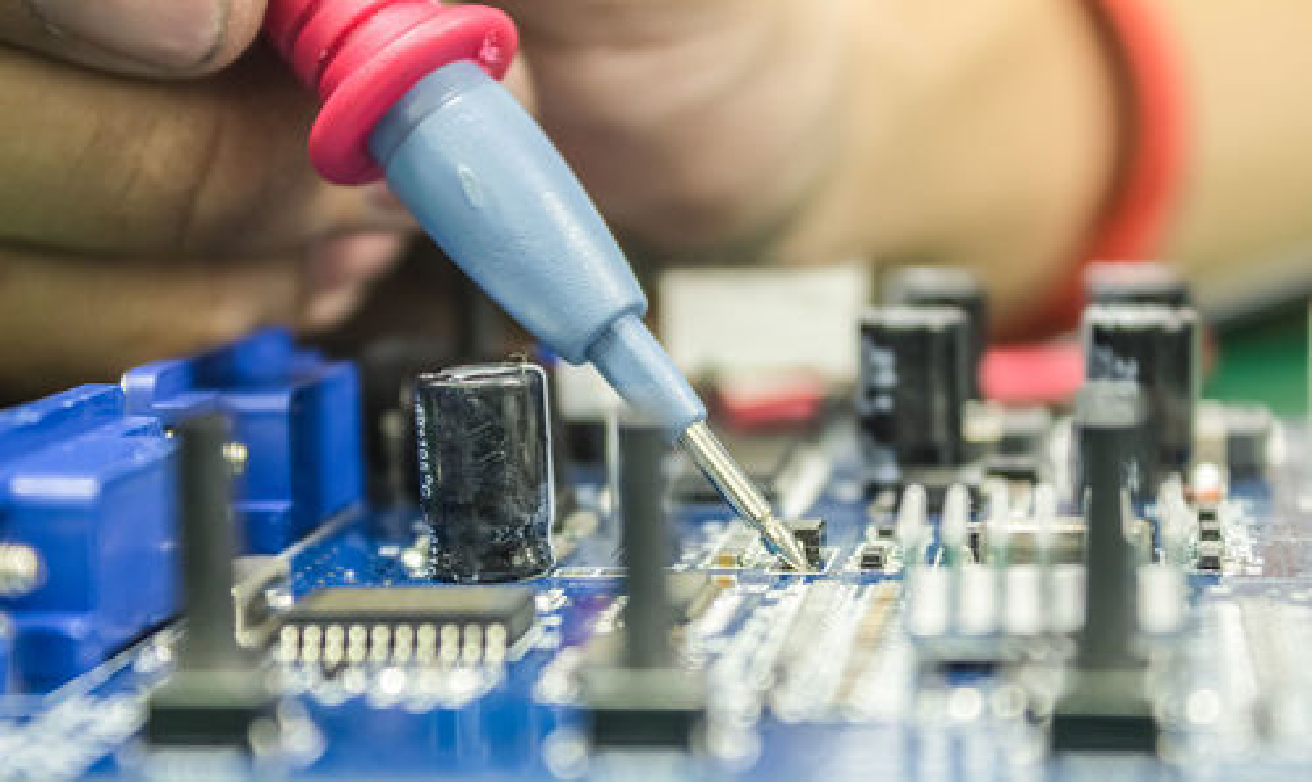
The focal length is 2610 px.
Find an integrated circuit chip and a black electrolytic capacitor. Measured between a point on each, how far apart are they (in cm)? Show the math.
Integrated circuit chip: at (405, 625), depth ~ 12.7 cm
Black electrolytic capacitor: at (486, 471), depth ~ 13.9 cm
Offset across the image ~ 0.8 cm
Depth offset = 13.9 - 12.7 = 1.2 cm
Distance = sqrt(offset across the image**2 + depth offset**2) = sqrt(0.8**2 + 1.2**2) = 1.4 cm
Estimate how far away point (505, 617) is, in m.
0.126
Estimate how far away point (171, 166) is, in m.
0.154
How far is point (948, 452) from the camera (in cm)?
16.3
